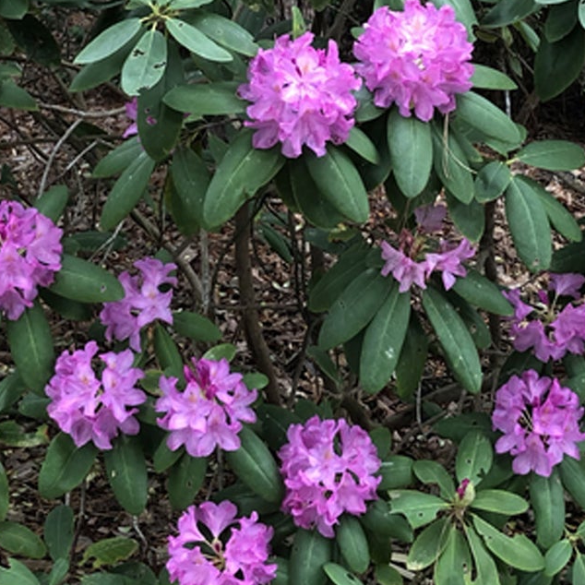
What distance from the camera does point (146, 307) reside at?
202cm

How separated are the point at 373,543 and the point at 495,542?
0.21 meters

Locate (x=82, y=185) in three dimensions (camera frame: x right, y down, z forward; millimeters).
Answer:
(-479, -246, 2964)

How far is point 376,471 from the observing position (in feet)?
6.68

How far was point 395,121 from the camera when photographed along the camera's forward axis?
5.38 ft

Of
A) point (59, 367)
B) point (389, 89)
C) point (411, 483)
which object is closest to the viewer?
point (389, 89)

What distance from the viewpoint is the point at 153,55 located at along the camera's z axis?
64.3 inches

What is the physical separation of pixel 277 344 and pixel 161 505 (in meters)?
0.60

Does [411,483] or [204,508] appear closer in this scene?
[204,508]

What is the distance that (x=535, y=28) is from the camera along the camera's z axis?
2568 millimetres

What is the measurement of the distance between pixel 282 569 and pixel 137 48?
875mm

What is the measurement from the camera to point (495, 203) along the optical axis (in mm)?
2458

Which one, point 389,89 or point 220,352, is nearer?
point 389,89

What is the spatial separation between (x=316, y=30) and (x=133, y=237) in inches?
33.2

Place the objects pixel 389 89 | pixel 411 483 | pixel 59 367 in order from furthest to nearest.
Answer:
1. pixel 411 483
2. pixel 59 367
3. pixel 389 89

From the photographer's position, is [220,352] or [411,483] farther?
[411,483]

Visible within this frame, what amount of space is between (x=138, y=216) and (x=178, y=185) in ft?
2.03

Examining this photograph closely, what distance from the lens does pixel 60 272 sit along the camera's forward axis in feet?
6.29

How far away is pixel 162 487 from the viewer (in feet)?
9.72

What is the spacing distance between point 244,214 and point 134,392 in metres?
0.42

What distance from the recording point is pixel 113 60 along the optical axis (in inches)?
67.0

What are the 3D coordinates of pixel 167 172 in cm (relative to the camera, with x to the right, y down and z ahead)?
(-18, -18, 191)

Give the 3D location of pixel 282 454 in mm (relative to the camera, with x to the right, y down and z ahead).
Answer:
(-14, 258, 2047)
